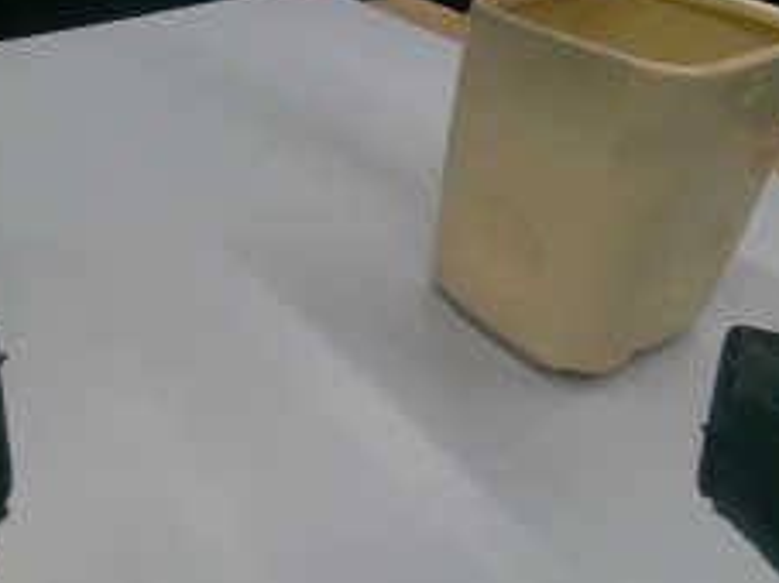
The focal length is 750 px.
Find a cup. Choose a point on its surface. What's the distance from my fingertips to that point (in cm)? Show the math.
Where the fingertips would meet: at (349, 348), depth ~ 11.2 cm
Cup: at (602, 186), depth ~ 20.3 cm
Ahead = object depth - fingertip depth = 20.3 - 11.2 = 9.1 cm
Right of the fingertips ~ 7.6 cm
Down from the fingertips ~ -3.9 cm
Straight-line distance = sqrt(ahead**2 + right**2 + down**2) = sqrt(9.1**2 + 7.6**2 + (-3.9)**2) = 12.5 cm
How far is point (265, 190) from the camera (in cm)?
35.2
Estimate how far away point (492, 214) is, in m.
0.240
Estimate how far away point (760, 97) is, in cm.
19.8
